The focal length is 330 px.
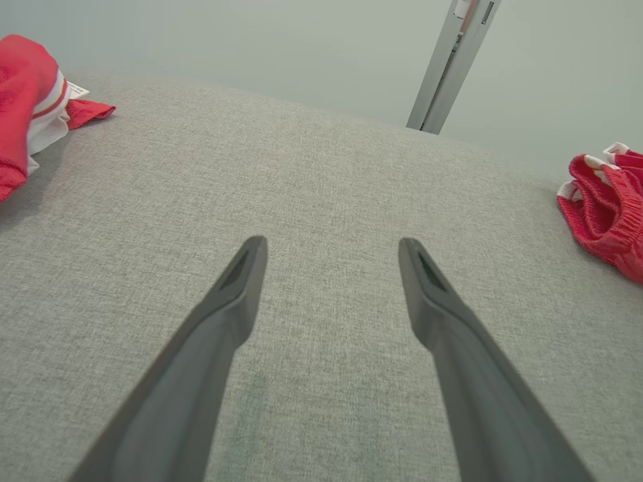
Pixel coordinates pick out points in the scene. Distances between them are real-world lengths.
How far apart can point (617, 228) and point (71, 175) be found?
391 mm

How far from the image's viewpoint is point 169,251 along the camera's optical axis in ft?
0.62

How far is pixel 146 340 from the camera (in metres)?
0.15

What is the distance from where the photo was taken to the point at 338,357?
0.16 metres

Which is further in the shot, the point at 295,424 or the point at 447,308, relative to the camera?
the point at 295,424

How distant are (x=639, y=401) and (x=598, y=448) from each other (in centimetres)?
4.8

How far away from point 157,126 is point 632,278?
404 mm

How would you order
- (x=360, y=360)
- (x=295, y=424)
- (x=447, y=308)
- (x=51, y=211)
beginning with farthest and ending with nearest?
1. (x=51, y=211)
2. (x=360, y=360)
3. (x=295, y=424)
4. (x=447, y=308)

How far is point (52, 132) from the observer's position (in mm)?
239

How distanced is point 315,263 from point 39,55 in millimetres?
262

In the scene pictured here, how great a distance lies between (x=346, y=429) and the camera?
0.14 meters

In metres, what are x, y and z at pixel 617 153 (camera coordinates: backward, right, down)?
(-0.289, 0.274, -0.081)

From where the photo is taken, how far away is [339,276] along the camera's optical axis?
0.20 meters

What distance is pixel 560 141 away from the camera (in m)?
0.67

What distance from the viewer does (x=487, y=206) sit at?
27.8 cm

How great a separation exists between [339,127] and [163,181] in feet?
0.62

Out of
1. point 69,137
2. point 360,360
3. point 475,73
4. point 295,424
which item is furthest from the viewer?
point 475,73

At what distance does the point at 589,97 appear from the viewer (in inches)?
23.70

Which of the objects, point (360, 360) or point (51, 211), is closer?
point (360, 360)

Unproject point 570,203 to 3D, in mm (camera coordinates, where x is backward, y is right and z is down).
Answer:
(-291, 228, -34)

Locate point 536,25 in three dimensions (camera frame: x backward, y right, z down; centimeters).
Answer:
(-53.8, 37.4, -37.6)

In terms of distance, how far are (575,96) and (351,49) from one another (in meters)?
0.44
